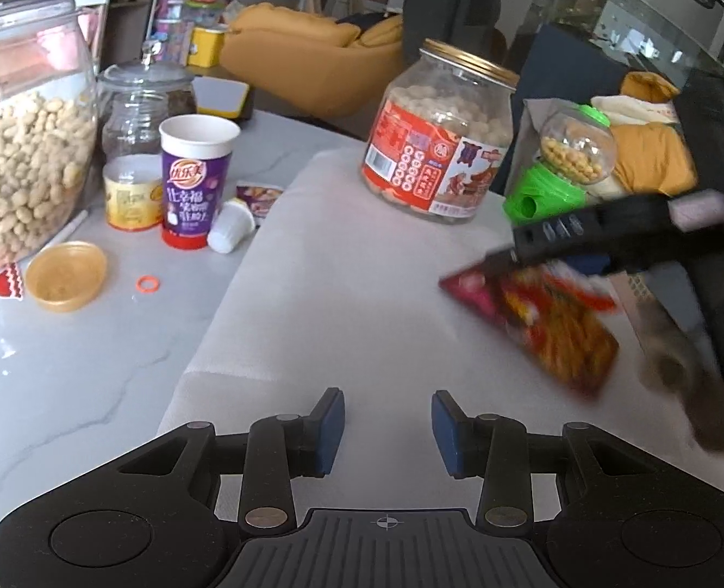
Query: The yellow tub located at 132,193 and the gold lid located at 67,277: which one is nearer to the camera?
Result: gold lid
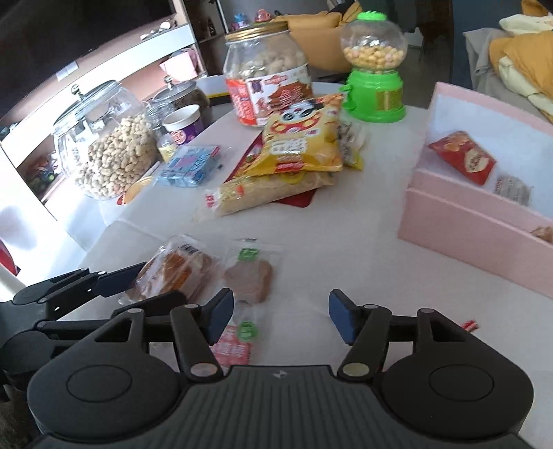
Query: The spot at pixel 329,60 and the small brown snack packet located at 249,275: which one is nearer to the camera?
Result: small brown snack packet located at 249,275
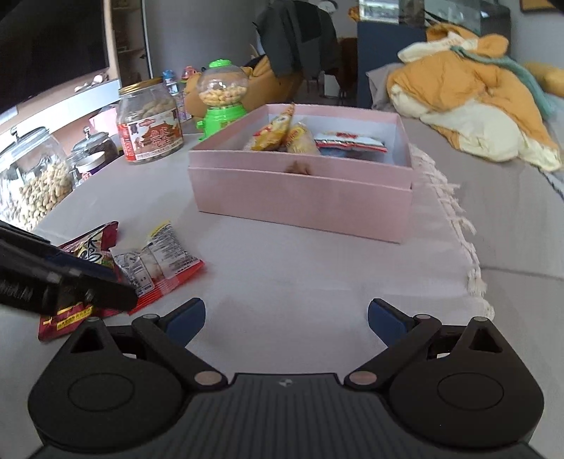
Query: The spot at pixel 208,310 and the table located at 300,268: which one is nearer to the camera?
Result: spot at pixel 208,310
